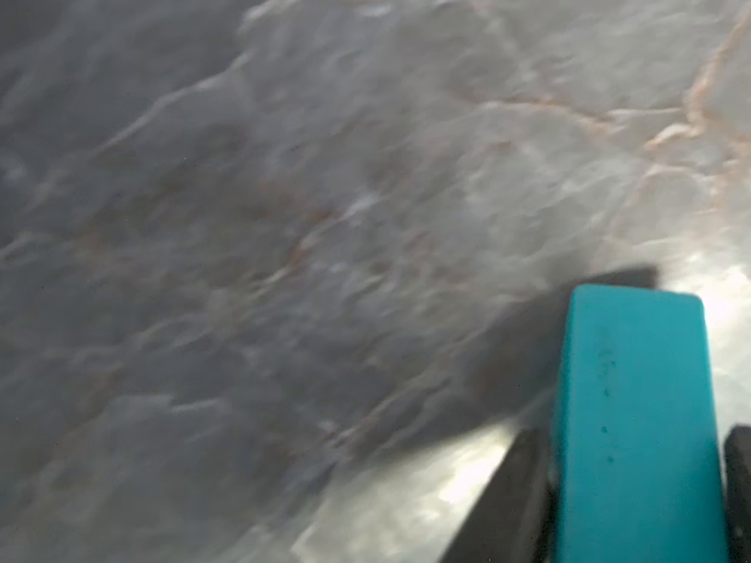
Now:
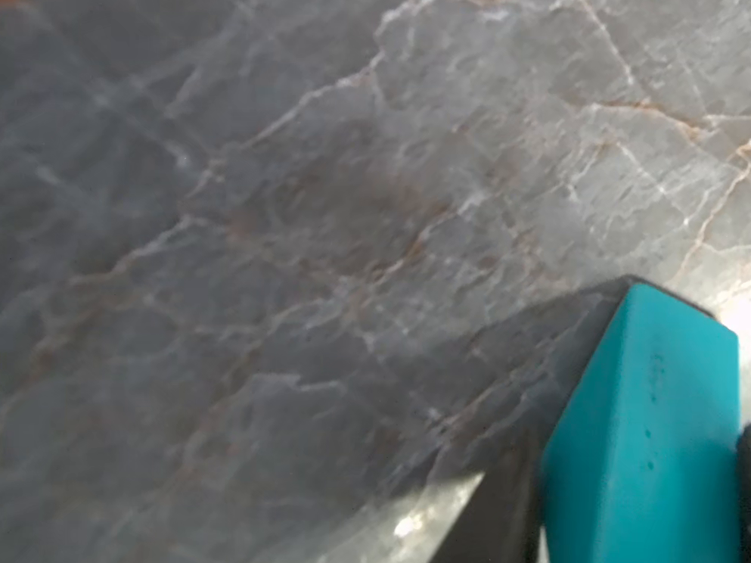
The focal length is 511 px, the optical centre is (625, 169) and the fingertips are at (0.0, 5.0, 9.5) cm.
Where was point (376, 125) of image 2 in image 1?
[245, 129]
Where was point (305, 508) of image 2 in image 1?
[186, 534]
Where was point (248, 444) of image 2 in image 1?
[114, 471]
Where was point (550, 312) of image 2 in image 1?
[453, 316]
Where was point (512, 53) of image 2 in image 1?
[396, 50]
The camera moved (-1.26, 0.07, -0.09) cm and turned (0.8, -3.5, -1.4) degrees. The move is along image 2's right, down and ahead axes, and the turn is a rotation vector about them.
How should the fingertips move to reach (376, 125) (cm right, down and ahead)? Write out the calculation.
In image 1: (245, 129)
Lens distortion: small
With the camera's turn undone = (245, 129) rotated by (-0.8, 3.5, 1.4) degrees = (293, 129)
Shift in x = 293 - 376 = -83 px
Pixels from centre = 293 - 625 = -332 px
Depth = (focal length × move right - pixels from centre × move ahead) / shift = (511 × (-1.26) - (-332) × (-0.09)) / (-83) = (-643.86 - 29.88) / (-83) = -673.74 / (-83) = 8.1 cm
Right of the camera = (x - centre x) × depth / focal length = (376 - 625) × 8.1 / 511 = -3.9 cm
Down from the camera = (y - centre y) × depth / focal length = (125 - 169) × 8.1 / 511 = -0.7 cm
Offset = (right, down, depth) - fingertips = (-3.9, -0.7, 8.1) - (0.0, 5.0, 9.5) = (-3.9, -5.7, -1.4) cm
Between the fingers? no
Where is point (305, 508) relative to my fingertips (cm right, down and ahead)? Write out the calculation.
In image 1: (186, 534)
Lens distortion: small
With the camera's turn undone = (186, 534) rotated by (-0.8, 3.5, 1.4) degrees = (225, 517)
Shift in x = 225 - 305 = -80 px
Pixels from centre = 225 - 625 = -400 px
Depth = (focal length × move right - pixels from centre × move ahead) / shift = (511 × (-1.26) - (-400) × (-0.09)) / (-80) = (-643.86 - 36) / (-80) = -679.86 / (-80) = 8.5 cm
Right of the camera ≈ -5.3 cm
Down from the camera ≈ 5.3 cm
Offset = (right, down, depth) - fingertips = (-5.3, 5.3, 8.5) - (0.0, 5.0, 9.5) = (-5.3, 0.3, -1.0) cm
Between the fingers? no
